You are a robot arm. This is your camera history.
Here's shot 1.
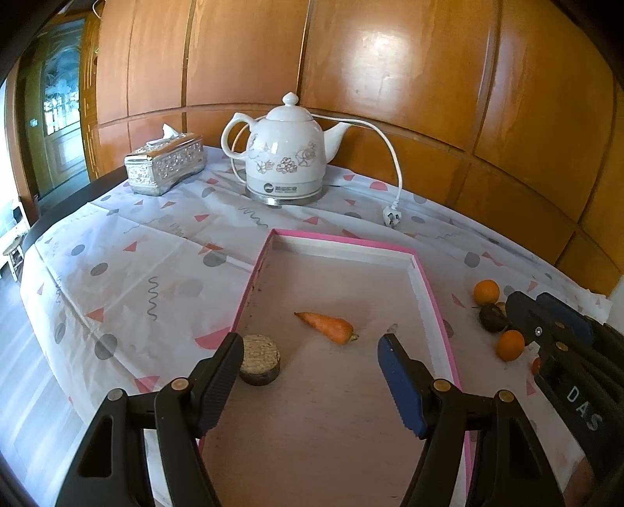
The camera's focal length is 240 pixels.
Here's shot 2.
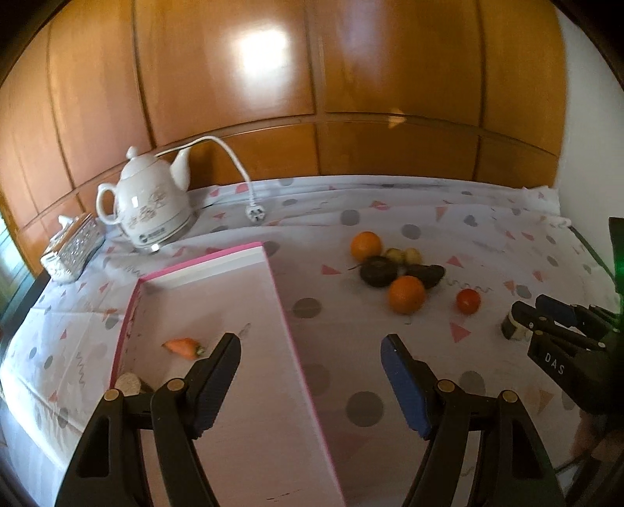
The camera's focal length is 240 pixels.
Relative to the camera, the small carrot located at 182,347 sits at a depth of 8 inches.
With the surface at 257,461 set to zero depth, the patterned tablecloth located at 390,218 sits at 9 inches.
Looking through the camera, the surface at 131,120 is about 14 inches away.
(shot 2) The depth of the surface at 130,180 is 12 inches.
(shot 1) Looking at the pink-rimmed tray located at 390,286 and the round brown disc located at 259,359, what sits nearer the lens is the round brown disc.
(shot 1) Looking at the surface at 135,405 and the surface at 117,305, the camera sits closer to the surface at 135,405.
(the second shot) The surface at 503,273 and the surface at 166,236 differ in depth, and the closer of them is the surface at 503,273.
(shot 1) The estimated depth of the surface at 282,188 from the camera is 15 inches.
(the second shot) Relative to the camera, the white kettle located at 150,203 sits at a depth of 13 inches.
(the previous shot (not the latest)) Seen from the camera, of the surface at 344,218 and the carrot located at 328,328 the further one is the surface at 344,218.
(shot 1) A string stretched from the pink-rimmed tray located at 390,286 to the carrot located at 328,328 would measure 4 inches.
